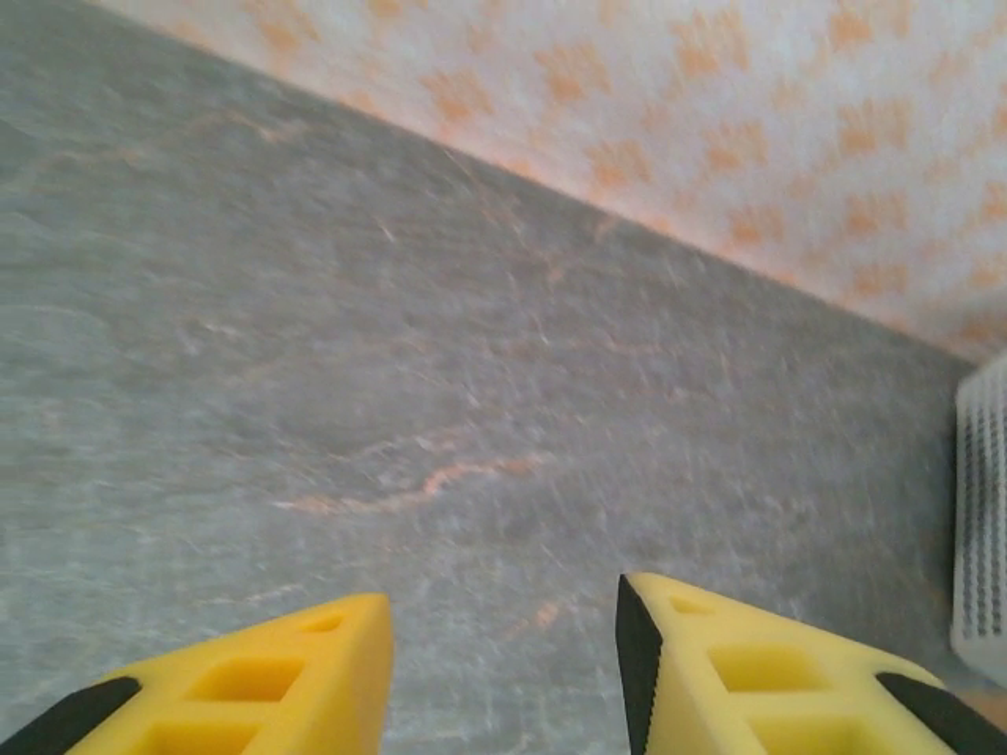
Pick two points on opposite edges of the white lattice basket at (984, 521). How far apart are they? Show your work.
Actual span ≈ 27.1 cm
Opposite edges: (978, 370), (978, 670)
Apparent span = 670 - 370 = 300 px
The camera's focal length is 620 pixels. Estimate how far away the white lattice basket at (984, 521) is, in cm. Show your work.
Distance from the camera = focal length * actual span / apparent span = 620 * 27.1 / 300 = 56.0 cm
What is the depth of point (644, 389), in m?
0.494
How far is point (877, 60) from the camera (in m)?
0.404
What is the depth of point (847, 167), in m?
0.483
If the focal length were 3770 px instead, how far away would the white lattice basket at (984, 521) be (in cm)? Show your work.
Distance from the camera = focal length * actual span / apparent span = 3770 * 27.1 / 300 = 340.6 cm
